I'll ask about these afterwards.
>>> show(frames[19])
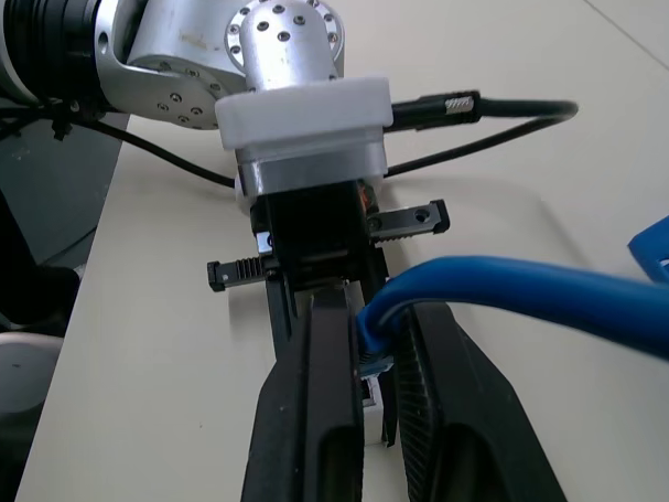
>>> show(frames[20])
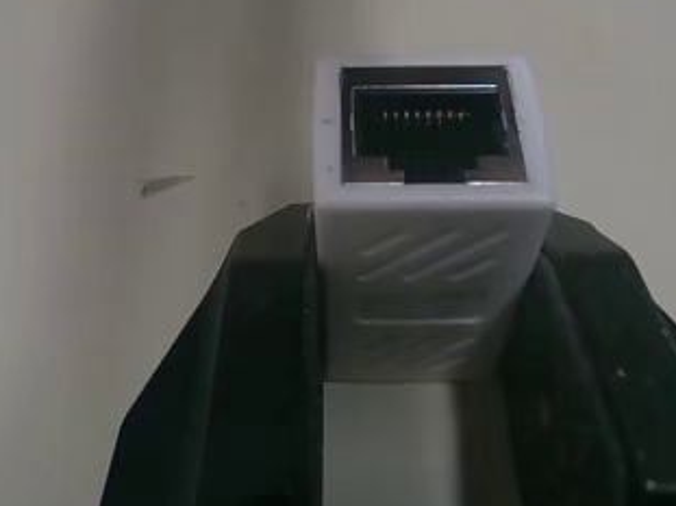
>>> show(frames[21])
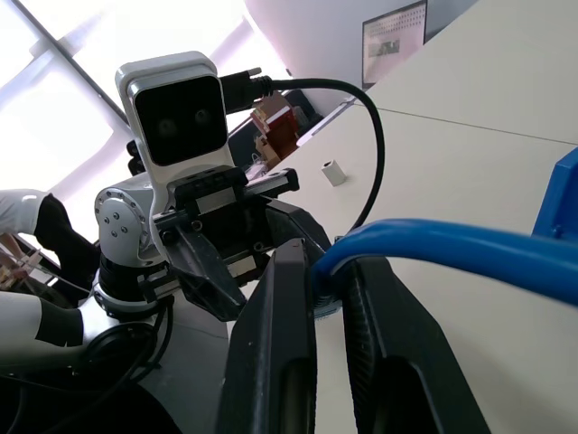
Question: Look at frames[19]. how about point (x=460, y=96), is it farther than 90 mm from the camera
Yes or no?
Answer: yes

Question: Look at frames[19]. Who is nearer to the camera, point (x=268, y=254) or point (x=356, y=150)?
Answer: point (x=356, y=150)

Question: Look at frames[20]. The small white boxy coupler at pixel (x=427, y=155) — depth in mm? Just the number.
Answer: 75

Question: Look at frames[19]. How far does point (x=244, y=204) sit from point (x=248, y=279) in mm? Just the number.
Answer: 37

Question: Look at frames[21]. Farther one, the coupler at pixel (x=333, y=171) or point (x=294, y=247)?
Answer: coupler at pixel (x=333, y=171)

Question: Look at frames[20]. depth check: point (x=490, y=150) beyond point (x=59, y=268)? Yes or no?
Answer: no

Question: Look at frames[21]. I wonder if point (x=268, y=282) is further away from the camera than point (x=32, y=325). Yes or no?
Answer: no

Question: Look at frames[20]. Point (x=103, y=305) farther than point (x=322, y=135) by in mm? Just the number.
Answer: 32

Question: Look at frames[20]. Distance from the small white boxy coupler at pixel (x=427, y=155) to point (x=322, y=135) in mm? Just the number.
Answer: 9

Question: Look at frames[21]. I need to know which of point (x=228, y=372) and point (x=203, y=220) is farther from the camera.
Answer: point (x=203, y=220)

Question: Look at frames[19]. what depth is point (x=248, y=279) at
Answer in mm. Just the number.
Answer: 191

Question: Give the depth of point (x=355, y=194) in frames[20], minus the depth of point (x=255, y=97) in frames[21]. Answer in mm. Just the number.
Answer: -112

